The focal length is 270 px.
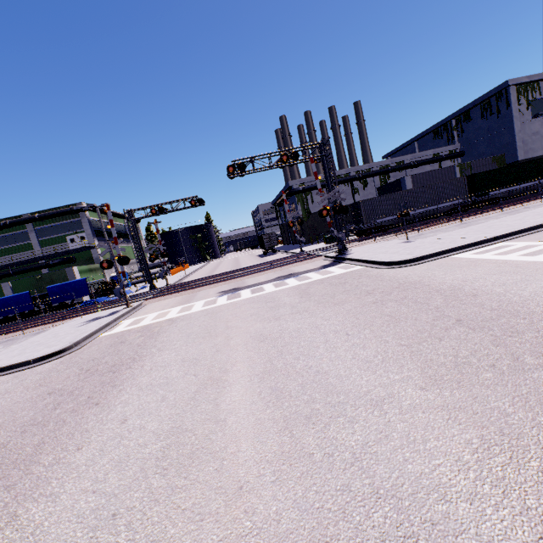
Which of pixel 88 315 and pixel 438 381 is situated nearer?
pixel 438 381

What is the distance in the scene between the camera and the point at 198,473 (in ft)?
11.9

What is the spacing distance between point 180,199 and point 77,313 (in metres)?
14.4

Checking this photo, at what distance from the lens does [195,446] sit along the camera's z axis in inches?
164

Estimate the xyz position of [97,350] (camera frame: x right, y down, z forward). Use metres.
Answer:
(-7.14, 3.25, 11.12)

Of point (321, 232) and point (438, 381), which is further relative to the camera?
point (321, 232)

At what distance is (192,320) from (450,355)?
33.6ft

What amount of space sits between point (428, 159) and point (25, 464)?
56230 millimetres

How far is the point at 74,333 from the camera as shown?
1470cm

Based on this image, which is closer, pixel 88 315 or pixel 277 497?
pixel 277 497

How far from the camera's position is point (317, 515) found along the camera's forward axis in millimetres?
2746

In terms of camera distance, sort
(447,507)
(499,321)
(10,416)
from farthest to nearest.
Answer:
1. (10,416)
2. (499,321)
3. (447,507)

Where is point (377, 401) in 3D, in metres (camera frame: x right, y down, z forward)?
(1.63, 2.00, 4.18)

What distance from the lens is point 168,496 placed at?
3385 mm

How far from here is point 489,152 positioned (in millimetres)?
42531

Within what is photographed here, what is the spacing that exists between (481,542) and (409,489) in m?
0.64

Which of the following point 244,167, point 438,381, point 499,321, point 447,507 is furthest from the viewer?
point 244,167

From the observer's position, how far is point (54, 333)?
16.6 metres

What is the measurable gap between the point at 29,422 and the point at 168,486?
5117 millimetres

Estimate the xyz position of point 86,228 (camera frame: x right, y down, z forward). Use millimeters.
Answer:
(-29638, -6850, 43406)

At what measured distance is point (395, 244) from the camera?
756 inches

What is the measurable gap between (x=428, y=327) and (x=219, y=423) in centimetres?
490

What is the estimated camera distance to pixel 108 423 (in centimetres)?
540
